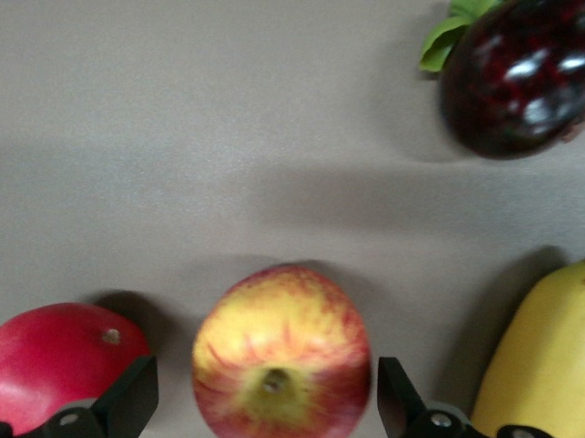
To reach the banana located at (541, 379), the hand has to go right.
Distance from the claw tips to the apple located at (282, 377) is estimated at 1.3 in.
